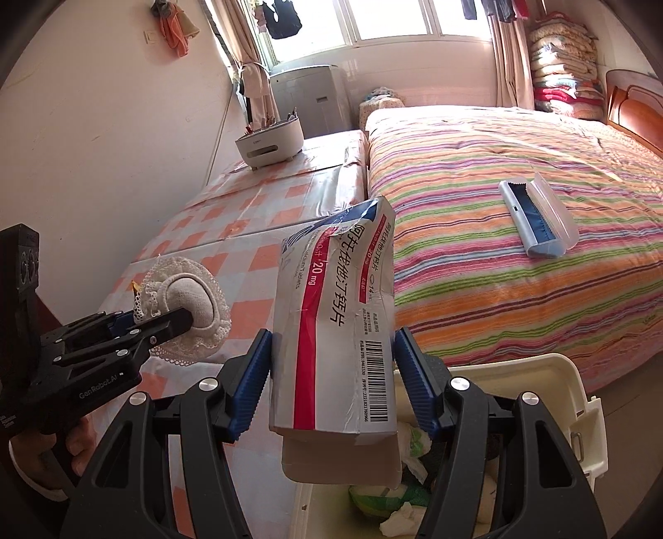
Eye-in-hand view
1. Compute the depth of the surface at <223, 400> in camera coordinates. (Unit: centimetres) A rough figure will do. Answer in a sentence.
The surface at <223, 400> sits 7 centimetres from the camera.
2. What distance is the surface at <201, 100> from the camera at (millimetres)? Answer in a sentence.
The surface at <201, 100> lies at roughly 968 millimetres from the camera.
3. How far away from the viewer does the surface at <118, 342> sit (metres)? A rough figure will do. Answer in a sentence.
The distance from the camera to the surface at <118, 342> is 0.10 metres.
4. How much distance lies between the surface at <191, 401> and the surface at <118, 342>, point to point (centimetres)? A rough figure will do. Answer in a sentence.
The segment joining the surface at <191, 401> and the surface at <118, 342> has a length of 9 centimetres.
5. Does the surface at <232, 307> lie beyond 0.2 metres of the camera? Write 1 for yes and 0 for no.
1
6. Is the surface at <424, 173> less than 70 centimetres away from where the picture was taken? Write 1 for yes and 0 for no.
1
